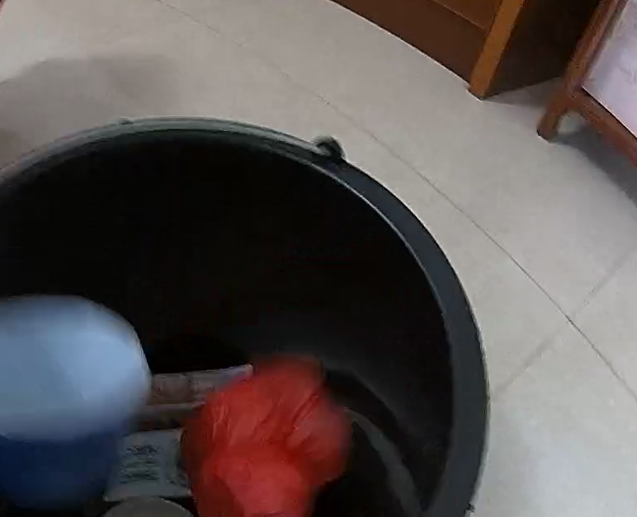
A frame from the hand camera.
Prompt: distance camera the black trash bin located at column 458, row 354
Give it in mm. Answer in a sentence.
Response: The photo places the black trash bin located at column 458, row 354 at a depth of 188 millimetres.

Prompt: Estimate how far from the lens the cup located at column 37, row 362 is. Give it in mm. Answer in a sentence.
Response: Measured from the camera, the cup located at column 37, row 362 is 165 millimetres away.

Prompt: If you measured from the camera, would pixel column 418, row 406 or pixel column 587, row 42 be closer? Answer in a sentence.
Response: Of pixel column 418, row 406 and pixel column 587, row 42, the camera is closer to pixel column 418, row 406.

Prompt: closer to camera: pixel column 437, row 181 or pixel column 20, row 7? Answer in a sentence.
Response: Between pixel column 437, row 181 and pixel column 20, row 7, the one more in the foreground is pixel column 437, row 181.

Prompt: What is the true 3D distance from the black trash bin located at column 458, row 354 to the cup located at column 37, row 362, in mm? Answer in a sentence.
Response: The vector from the black trash bin located at column 458, row 354 to the cup located at column 37, row 362 has a length of 160 millimetres.

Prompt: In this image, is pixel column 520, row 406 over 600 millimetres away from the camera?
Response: No.

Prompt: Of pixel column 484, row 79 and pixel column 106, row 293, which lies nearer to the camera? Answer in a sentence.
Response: Measured from the camera, the closer of pixel column 484, row 79 and pixel column 106, row 293 is pixel column 106, row 293.

